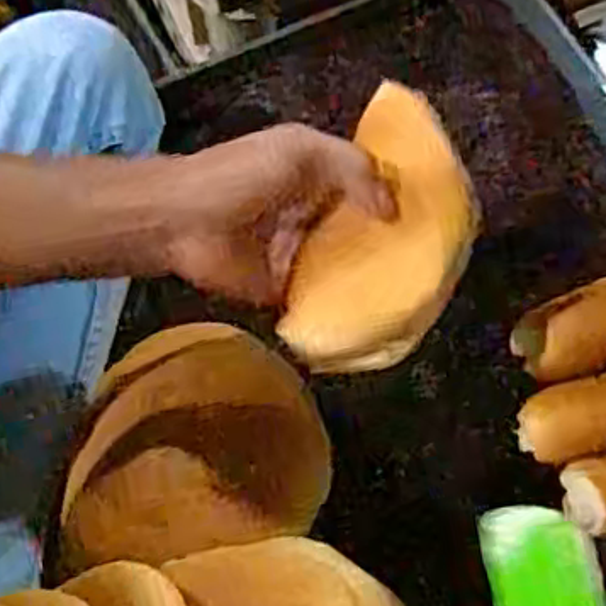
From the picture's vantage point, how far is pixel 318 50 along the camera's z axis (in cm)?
78.0

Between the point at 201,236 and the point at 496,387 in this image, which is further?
the point at 496,387

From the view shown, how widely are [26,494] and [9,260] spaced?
6.29 inches

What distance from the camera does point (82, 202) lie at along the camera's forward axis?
0.490 meters

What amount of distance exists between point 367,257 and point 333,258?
0.057 feet

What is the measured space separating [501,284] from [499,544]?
0.369 metres

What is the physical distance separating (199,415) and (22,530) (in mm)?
115

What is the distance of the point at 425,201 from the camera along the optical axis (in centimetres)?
53.0

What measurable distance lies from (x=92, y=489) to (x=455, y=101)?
0.395 meters

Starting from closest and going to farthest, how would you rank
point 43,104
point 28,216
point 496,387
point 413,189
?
point 28,216 < point 413,189 < point 43,104 < point 496,387

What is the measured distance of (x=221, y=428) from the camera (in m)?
0.584

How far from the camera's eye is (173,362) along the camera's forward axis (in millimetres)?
612

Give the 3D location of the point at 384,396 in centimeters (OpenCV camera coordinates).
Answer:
(5.4, 6.2, 68.8)

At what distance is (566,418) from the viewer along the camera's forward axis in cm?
62.6

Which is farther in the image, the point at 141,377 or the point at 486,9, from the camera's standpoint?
the point at 486,9

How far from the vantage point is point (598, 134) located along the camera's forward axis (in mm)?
753

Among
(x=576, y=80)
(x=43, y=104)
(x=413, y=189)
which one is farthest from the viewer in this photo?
(x=576, y=80)

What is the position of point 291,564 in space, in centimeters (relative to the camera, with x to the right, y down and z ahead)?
(-0.5, 12.0, 47.6)

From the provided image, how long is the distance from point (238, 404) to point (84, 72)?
0.678ft

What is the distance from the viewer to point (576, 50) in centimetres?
75.6

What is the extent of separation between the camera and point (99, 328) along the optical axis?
1.985 ft

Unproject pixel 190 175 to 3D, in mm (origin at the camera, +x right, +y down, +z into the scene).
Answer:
(-53, -60, 503)

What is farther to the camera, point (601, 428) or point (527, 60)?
point (527, 60)
